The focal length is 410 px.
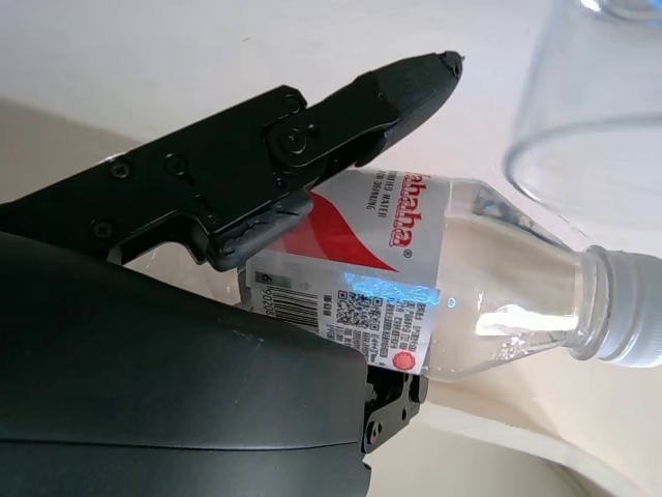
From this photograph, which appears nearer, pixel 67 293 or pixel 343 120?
pixel 67 293

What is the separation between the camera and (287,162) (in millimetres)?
81

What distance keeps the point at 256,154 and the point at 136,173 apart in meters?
0.022

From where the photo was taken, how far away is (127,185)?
71mm

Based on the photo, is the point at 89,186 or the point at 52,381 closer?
the point at 52,381

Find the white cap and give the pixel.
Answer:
(621, 323)

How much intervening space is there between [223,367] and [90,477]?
0.068ft

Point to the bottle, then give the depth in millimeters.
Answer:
(414, 280), 93 millimeters

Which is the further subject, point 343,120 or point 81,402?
point 343,120

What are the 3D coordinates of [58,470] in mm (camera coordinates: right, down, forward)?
(-33, 26, 47)

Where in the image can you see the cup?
[590,115]

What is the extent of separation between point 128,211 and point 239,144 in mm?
24

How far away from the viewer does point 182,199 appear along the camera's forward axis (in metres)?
0.074

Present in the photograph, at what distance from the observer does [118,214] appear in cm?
7.0

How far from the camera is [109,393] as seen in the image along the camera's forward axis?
2.01 inches

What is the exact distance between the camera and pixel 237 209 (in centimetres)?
7.7

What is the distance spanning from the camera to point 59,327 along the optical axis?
1.89 inches

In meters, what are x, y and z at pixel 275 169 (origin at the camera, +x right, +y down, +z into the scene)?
(-0.013, -0.016, 0.082)

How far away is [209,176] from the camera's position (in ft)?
0.251
